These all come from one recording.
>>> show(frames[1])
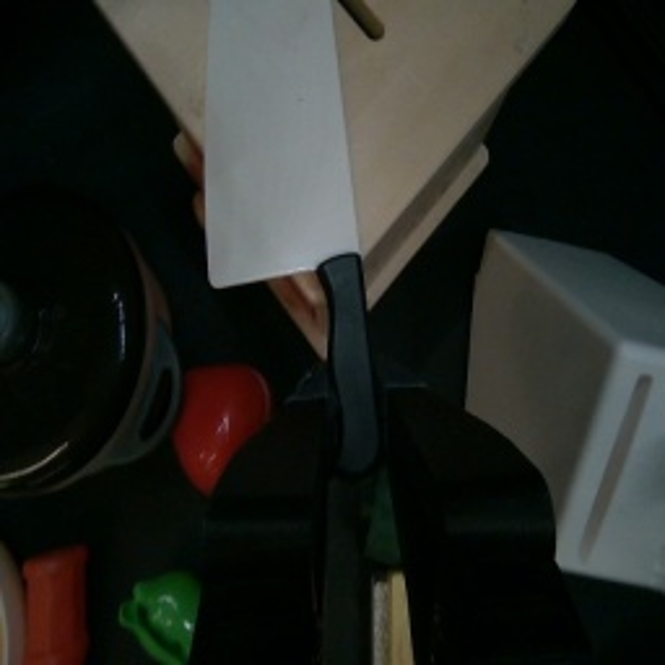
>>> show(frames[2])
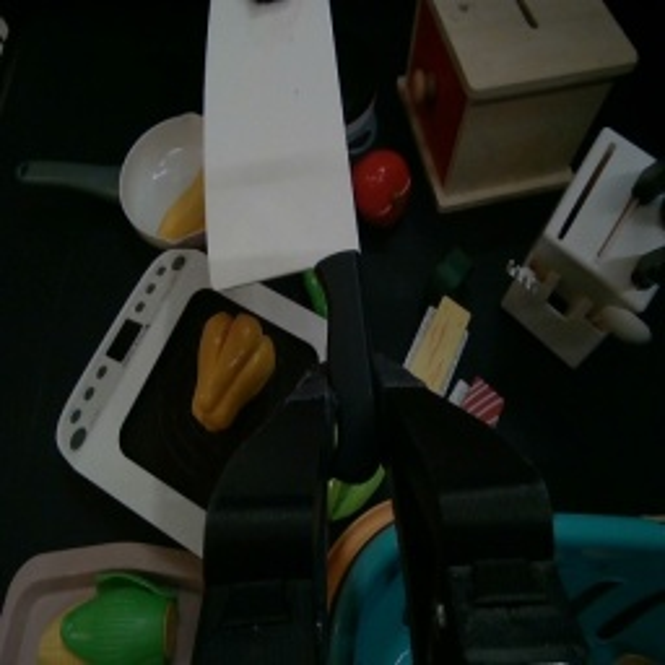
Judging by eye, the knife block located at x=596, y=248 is 26.4 centimeters from the camera.
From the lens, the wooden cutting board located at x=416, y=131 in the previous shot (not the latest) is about 16.2 centimeters away.
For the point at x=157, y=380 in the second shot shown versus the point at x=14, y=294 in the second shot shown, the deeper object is the point at x=14, y=294 in the second shot shown.
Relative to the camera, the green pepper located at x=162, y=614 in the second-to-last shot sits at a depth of 20.3 centimeters.
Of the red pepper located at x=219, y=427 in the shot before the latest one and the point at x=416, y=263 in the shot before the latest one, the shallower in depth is the red pepper located at x=219, y=427 in the shot before the latest one.
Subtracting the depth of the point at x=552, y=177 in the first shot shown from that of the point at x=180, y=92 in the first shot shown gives -12.9 centimeters.
